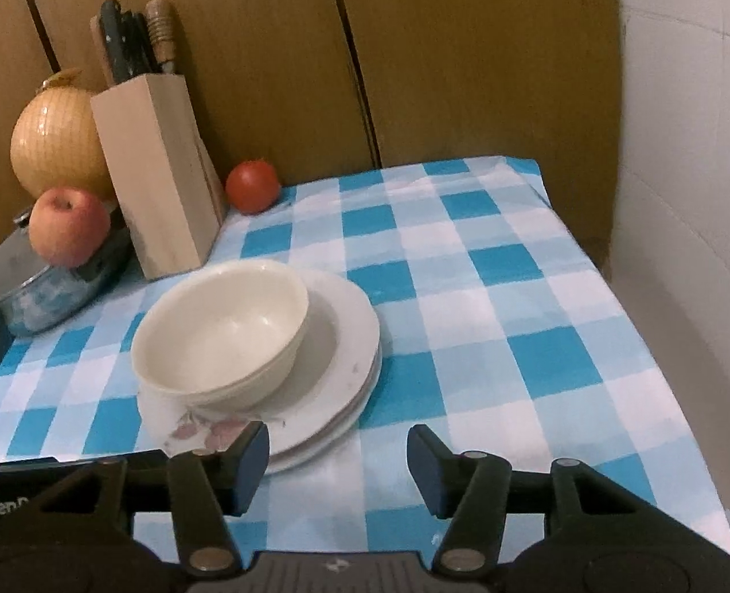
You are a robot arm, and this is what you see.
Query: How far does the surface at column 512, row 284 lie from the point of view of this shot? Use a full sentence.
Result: The distance between the lens and the surface at column 512, row 284 is 33.2 centimeters.
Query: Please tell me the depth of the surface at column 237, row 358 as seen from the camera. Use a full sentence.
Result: The camera sees the surface at column 237, row 358 at a depth of 27.6 centimeters.
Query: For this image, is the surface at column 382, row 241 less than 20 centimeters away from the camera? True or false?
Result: false
